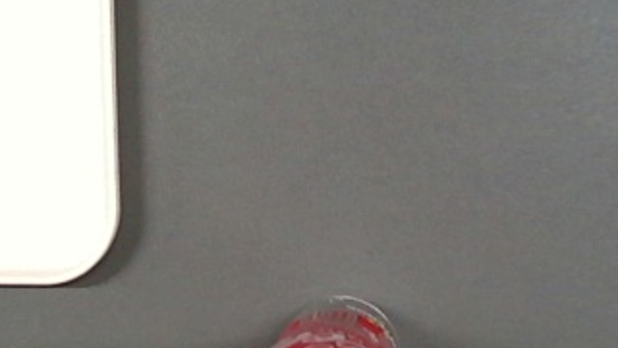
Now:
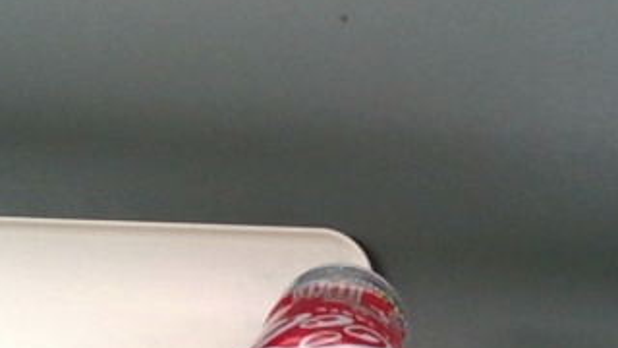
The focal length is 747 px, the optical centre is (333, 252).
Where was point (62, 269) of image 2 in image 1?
out of view
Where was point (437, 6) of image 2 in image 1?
out of view
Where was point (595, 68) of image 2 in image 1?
out of view
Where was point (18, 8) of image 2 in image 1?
out of view
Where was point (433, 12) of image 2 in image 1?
out of view
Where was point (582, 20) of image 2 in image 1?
out of view
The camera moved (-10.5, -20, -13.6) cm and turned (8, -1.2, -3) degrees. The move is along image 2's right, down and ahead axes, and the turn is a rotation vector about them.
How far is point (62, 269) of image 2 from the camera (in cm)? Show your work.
Same point in image 1: out of view, so can't triangulate
Estimated depth ≈ 50.7 cm
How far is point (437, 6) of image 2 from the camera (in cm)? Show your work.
Same point in image 1: out of view, so can't triangulate
Estimated depth ≈ 49.2 cm
